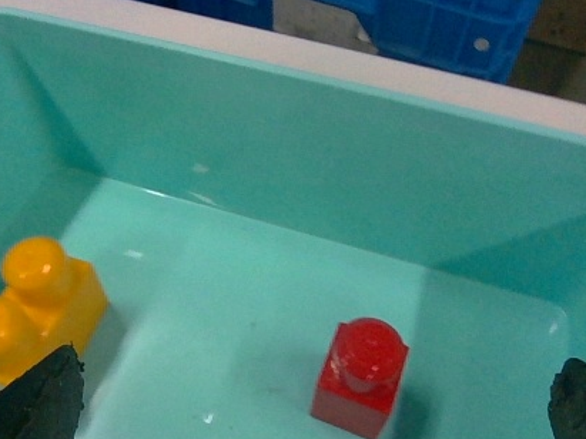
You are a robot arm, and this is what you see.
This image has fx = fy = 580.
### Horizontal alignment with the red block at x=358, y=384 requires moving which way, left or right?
Right.

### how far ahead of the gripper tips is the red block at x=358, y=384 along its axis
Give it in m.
Roughly 0.084 m.

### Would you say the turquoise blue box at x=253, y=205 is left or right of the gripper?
Left.

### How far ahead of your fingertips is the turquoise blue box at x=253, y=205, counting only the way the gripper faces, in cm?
Roughly 20.4 cm.

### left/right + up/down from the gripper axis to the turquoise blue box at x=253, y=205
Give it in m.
Left by 0.017 m, down by 0.068 m.

